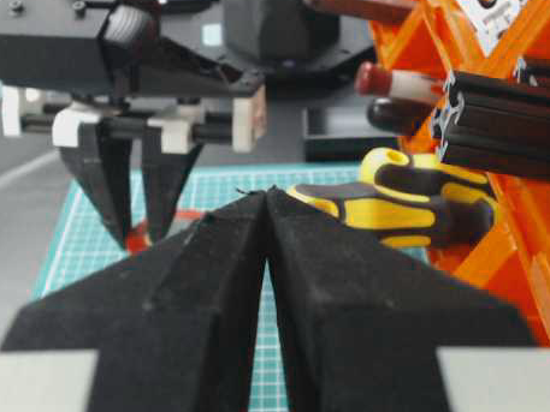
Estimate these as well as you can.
In terms of distance to the camera, which is greater: point column 424, row 204 or point column 1, row 255? Use a full sentence. Of the two, point column 424, row 204 and point column 1, row 255, the farther is point column 1, row 255.
Out of point column 154, row 168 and point column 504, row 108, which is closer in? Use a full sentence. Weighing point column 154, row 168 against point column 504, row 108 for camera distance, the nearer is point column 504, row 108.
Say how far point column 1, row 255 is from point column 306, row 34. Use cm. Use a full sentence. Measured in 3D, the distance from point column 1, row 255 to point column 306, row 34 is 31.4 cm.
Depth to point column 331, row 112, please. Use cm. Use a full sentence. The z-distance from the camera to point column 331, row 112 is 62.7 cm.
Which has the lower depth value, point column 370, row 184 or point column 306, row 34? Use a full sentence. Comparing point column 370, row 184 with point column 306, row 34, the nearer to the camera is point column 370, row 184.
